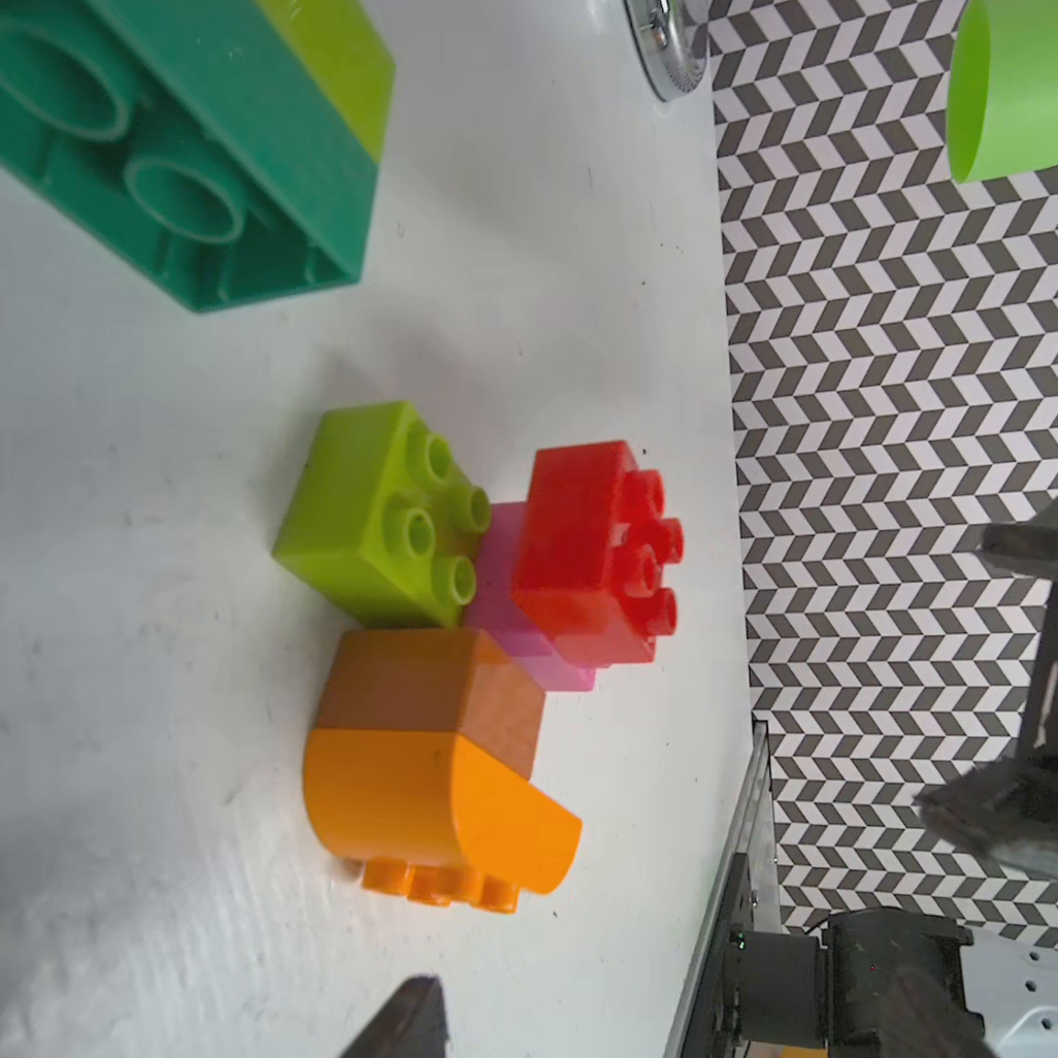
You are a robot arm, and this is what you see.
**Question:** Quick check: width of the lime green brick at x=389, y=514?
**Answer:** 3.7 centimetres

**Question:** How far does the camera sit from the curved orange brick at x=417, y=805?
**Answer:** 12.6 centimetres

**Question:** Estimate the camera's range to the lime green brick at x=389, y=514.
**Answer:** 12.7 centimetres

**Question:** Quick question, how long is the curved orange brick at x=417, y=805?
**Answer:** 6.2 centimetres

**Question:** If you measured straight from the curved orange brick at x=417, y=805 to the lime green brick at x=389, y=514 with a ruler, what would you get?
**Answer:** 5.0 centimetres

